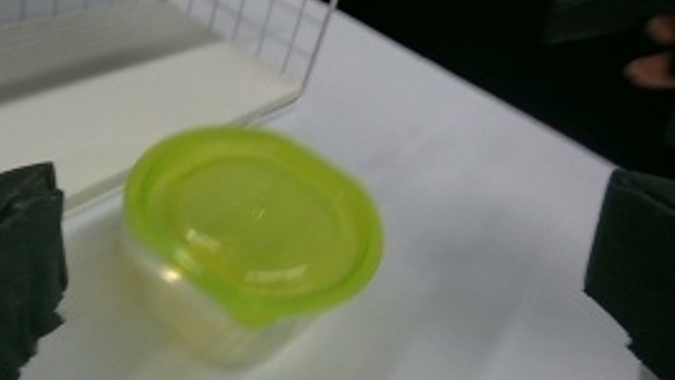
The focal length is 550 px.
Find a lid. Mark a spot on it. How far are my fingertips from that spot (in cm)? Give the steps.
Where the fingertips would meet: pixel (321, 205), depth ≈ 11.4 cm
Lid: pixel (243, 210), depth ≈ 22.5 cm
Forward = object depth - fingertip depth = 22.5 - 11.4 = 11.1 cm
Right of the fingertips ≈ -2.3 cm
Down from the fingertips ≈ 0.9 cm
Distance = √(forward² + right² + down²) = √(11.1² + (-2.3)² + 0.9²) = 11.4 cm
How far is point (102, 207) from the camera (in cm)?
28.0
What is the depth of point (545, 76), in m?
0.70
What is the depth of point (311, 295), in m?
0.19
